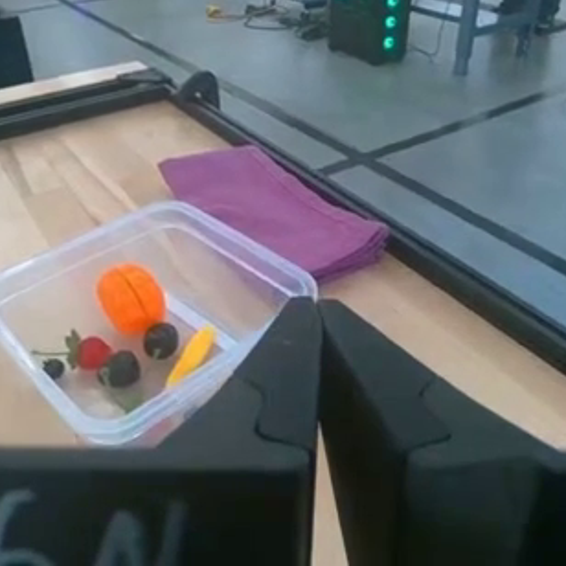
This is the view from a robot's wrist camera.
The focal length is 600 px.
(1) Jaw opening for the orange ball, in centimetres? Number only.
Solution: 4.0
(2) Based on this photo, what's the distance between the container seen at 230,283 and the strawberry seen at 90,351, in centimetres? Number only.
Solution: 11.7
